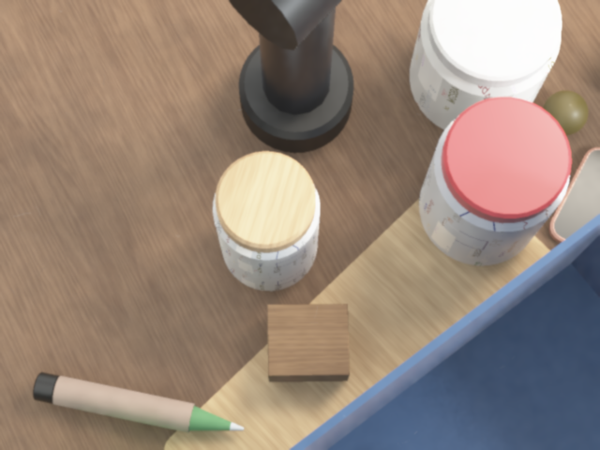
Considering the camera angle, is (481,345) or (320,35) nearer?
(320,35)

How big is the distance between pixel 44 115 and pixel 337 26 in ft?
0.694

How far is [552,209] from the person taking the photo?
0.684 m

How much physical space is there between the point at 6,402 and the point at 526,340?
337mm

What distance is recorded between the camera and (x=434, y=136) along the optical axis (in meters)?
0.797

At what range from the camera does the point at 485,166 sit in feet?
2.202

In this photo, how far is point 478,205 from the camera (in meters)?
0.665

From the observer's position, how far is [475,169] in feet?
2.201

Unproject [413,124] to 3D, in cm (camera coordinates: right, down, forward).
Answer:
(7.8, -6.9, 79.9)

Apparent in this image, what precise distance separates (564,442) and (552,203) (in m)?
0.162

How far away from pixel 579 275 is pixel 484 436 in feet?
0.408

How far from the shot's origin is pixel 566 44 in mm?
815

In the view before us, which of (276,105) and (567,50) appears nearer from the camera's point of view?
(276,105)

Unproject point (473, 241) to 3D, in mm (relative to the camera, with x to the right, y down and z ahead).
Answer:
(106, 10, 713)

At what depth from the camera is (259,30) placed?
24.90 inches

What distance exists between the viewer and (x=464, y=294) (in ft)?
2.517

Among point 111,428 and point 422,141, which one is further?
point 422,141
